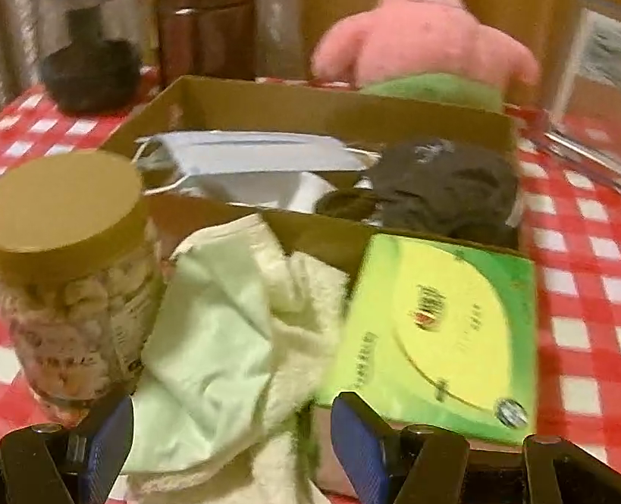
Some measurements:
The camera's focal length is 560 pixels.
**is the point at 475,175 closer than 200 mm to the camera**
No

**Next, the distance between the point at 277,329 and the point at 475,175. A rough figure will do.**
19 cm

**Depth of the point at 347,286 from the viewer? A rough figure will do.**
38 cm

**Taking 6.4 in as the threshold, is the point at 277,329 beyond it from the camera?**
Yes

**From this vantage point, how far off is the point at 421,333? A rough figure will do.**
26 cm

